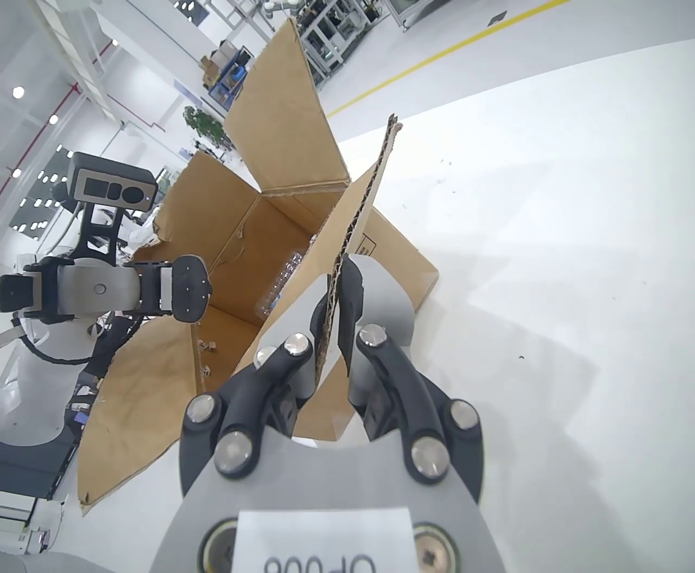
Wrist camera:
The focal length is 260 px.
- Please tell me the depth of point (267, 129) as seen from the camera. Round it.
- Around 0.29 metres
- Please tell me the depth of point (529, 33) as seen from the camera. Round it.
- Around 1.30 metres
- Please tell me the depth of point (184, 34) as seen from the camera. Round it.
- Around 4.75 metres
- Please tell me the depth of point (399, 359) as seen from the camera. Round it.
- Around 0.07 metres
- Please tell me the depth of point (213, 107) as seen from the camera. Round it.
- Around 5.38 metres
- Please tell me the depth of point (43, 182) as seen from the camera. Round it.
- Around 5.32 metres
